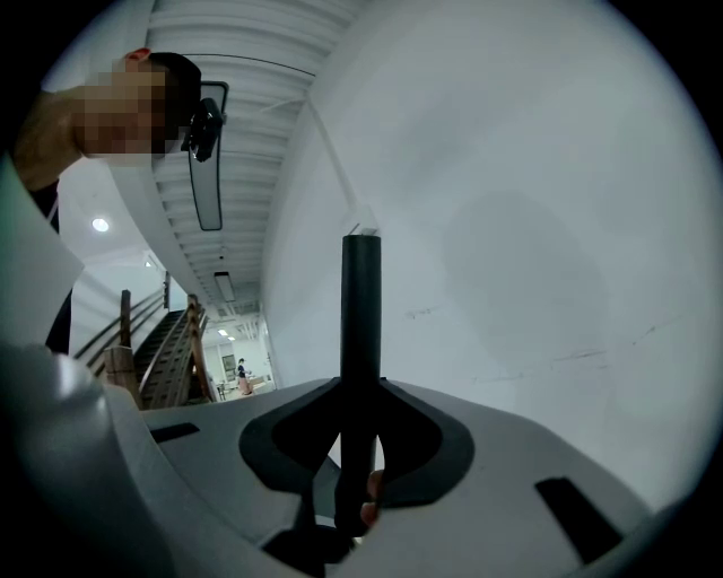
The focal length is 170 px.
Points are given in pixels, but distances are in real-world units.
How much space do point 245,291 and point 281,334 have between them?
237.5cm

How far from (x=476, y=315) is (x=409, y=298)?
0.141 metres

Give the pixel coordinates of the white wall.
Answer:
[542, 226]

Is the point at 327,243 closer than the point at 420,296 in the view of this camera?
No

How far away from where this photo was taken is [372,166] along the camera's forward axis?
0.394 metres

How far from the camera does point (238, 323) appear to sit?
4363 mm

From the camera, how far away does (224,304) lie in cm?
339.8

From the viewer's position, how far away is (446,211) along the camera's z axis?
270 mm

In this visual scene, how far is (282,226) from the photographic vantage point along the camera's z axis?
1.183 m

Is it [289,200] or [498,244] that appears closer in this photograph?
[498,244]

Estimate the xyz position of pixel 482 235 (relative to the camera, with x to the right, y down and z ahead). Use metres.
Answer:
(0.190, -0.089, 0.229)

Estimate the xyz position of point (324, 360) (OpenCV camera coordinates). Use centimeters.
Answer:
(-18.2, 33.6, 79.0)

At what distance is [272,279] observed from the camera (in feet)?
5.619

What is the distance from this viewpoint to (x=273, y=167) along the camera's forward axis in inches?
47.93

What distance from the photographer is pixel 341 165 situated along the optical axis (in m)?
0.501

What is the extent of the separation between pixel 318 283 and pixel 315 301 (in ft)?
0.327

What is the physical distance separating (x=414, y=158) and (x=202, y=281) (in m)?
3.588

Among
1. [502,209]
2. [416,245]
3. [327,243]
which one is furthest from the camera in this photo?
[327,243]
